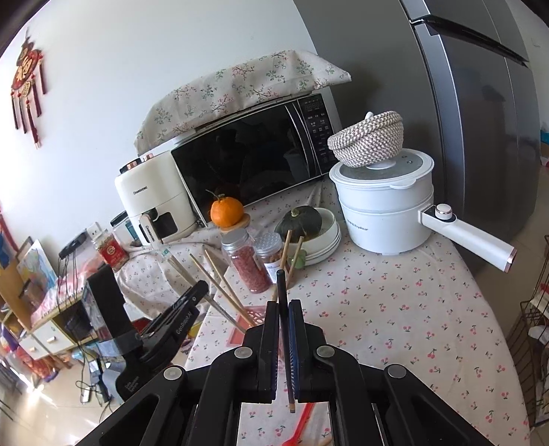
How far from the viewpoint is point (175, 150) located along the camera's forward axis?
55.4cm

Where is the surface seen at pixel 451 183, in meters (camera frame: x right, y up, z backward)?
(0.438, 0.114, -0.445)

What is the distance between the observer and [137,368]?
132mm

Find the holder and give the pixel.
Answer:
[245, 322]

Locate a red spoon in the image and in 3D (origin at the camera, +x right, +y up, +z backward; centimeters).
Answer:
(294, 439), at (2.3, -28.8, -20.4)

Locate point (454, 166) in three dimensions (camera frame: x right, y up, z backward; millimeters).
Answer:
(425, 150, -415)

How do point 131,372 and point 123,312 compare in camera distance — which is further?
point 123,312

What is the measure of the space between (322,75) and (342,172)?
11.44 inches

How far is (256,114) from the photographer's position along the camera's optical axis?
0.563 m

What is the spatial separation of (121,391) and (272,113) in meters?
0.630

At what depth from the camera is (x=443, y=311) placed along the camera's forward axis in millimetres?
289

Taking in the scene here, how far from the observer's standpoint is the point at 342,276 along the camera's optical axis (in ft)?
1.511

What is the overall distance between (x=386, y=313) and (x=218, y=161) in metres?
0.535

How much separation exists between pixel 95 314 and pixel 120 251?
709 mm

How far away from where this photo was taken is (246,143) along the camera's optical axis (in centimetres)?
59.2

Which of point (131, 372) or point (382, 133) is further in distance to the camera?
point (382, 133)

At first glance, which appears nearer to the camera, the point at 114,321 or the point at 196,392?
the point at 196,392

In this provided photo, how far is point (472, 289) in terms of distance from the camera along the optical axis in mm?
289

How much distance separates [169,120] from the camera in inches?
19.48

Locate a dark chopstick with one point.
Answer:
(283,322)
